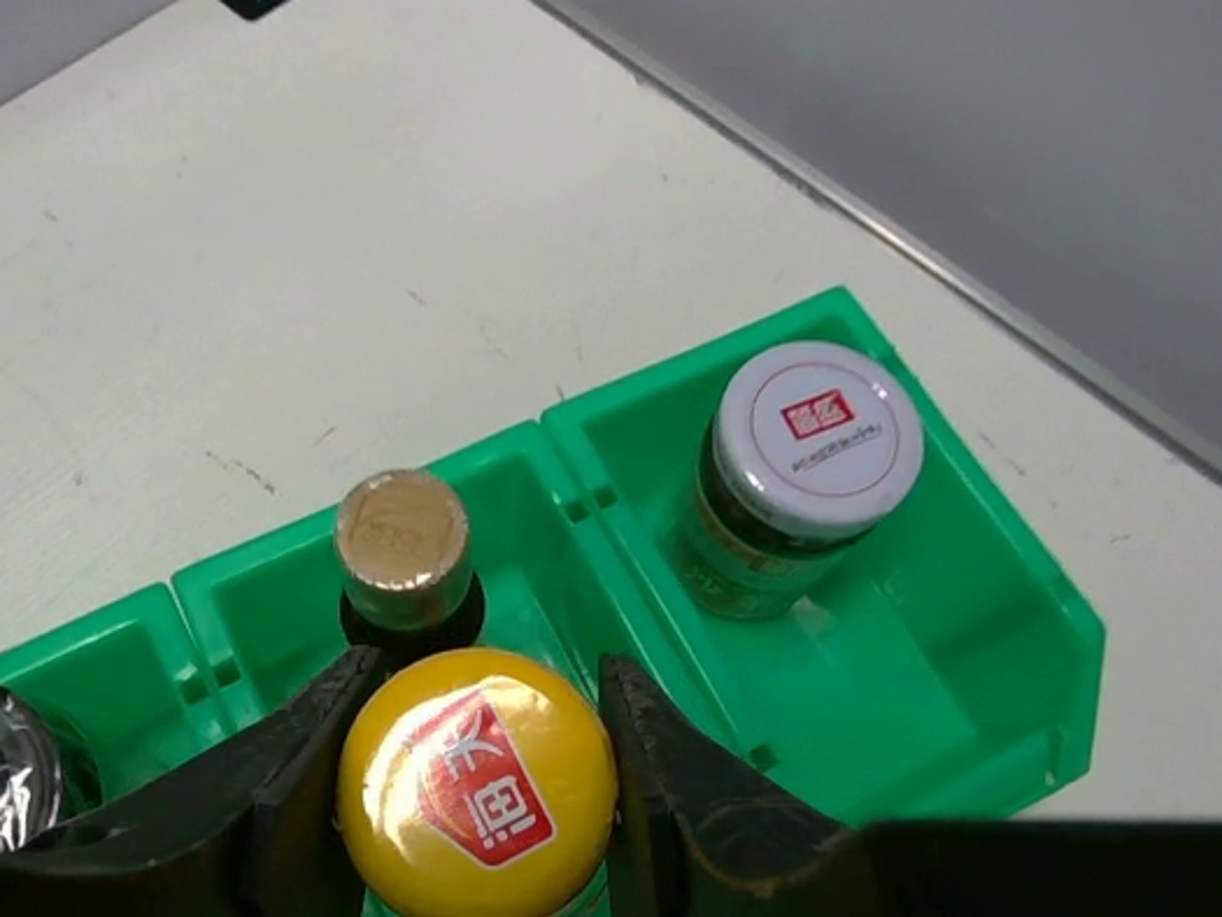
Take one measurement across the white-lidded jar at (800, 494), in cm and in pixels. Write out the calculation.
Physical size ≈ 5.7 cm
Opposite edges: (717, 407), (849, 545)
Size in the image = √((849 - 717)² + (545 - 407)²) = 191 px
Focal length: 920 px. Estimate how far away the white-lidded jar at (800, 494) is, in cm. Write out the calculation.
Distance from the camera = focal length · physical size / size in the image = 920 · 5.7 / 191 = 27.5 cm
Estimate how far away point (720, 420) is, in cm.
26.8
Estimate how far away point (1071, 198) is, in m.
0.401
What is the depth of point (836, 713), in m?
0.336
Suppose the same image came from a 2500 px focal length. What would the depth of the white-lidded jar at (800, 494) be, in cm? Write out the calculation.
Distance from the camera = focal length · physical size / size in the image = 2500 · 5.7 / 191 = 74.6 cm
